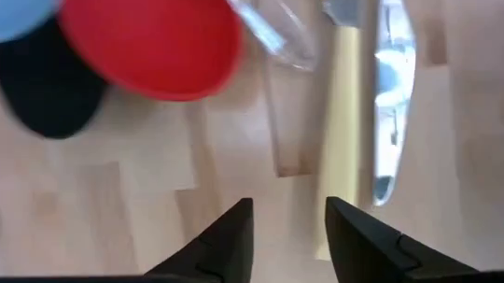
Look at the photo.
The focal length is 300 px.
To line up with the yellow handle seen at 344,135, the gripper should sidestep right.
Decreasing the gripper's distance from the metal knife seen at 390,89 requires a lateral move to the right.
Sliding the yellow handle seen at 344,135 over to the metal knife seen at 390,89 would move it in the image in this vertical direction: up.
